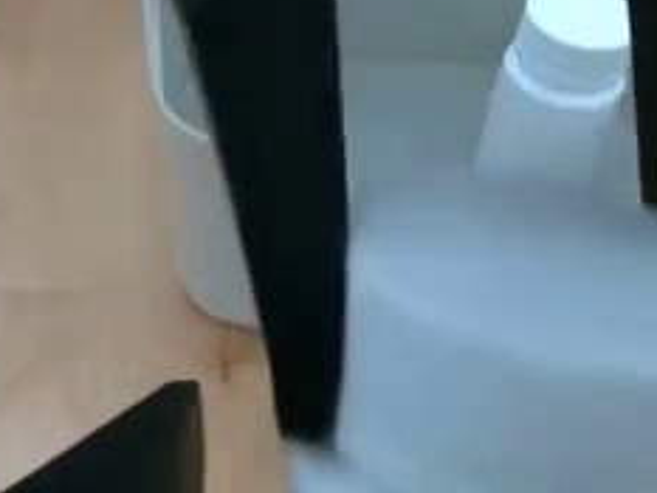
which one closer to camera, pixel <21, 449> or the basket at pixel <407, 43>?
pixel <21, 449>

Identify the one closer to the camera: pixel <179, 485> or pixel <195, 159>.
pixel <179, 485>

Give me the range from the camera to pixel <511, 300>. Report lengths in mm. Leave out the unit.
63

